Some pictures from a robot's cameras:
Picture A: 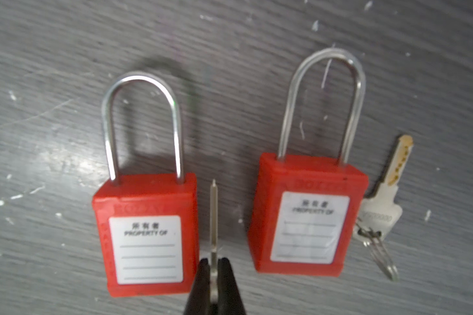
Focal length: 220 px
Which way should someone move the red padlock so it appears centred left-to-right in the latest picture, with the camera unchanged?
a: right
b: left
a
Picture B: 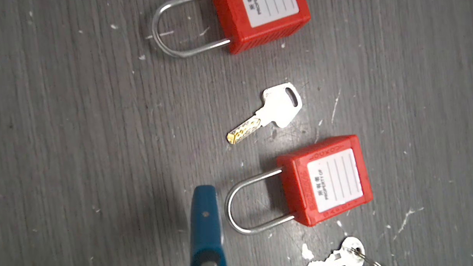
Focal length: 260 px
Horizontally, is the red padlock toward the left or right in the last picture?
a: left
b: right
b
